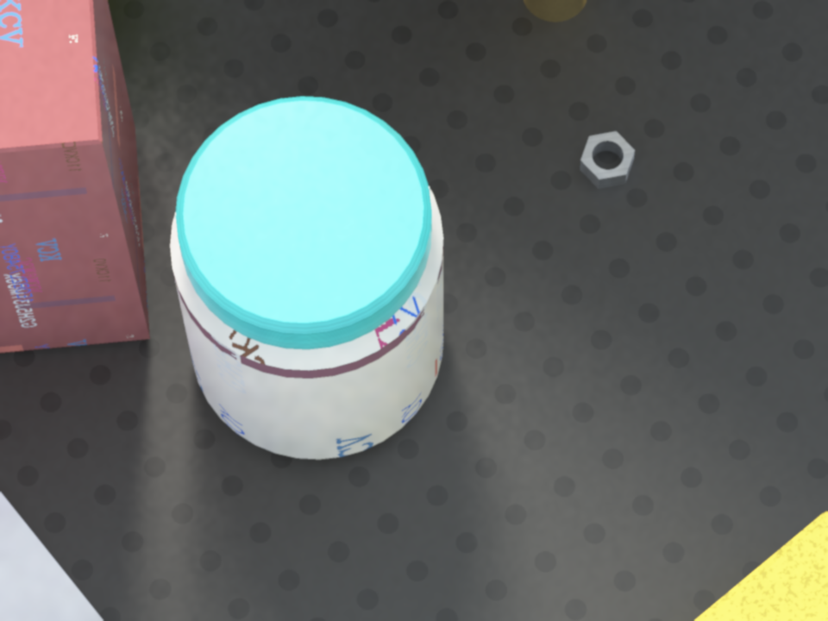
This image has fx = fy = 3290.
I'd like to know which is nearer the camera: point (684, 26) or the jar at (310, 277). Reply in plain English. The jar at (310, 277), by the look of it.
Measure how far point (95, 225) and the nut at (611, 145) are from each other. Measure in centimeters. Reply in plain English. About 16.1 cm, straight-line.
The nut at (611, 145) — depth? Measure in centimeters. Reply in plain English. 88.5 cm.
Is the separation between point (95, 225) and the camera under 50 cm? No.
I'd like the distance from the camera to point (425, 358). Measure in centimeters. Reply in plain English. 82.9 cm from the camera.
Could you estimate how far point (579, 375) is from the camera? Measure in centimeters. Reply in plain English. Maybe 86.6 cm.
